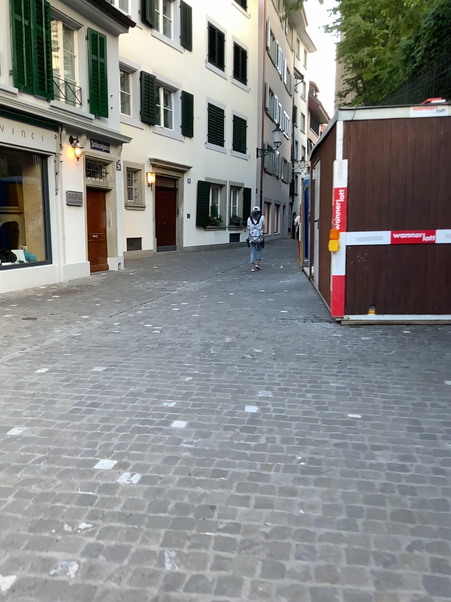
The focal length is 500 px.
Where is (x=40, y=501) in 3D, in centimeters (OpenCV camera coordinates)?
(-84, 94, 229)

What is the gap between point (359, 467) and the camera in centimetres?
252

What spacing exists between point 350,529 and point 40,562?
1209 millimetres

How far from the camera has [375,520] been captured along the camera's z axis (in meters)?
2.09

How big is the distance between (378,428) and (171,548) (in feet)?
5.05

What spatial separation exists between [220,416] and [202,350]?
1.63 metres

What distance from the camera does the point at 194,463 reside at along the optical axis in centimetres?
262

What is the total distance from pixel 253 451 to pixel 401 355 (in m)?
2.30

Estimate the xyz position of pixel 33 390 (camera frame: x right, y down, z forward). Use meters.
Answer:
(-1.45, 0.72, 3.78)

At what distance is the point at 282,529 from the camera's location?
6.68ft

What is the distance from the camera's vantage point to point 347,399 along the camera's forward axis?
11.3 ft

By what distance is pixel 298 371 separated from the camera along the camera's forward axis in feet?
13.5

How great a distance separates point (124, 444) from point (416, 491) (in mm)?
1554

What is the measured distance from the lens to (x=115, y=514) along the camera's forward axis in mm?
2162

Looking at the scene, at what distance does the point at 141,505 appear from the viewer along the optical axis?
2.23m

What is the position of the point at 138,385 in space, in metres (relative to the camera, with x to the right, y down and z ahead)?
(-0.66, 0.70, 3.86)

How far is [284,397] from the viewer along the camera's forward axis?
11.6ft
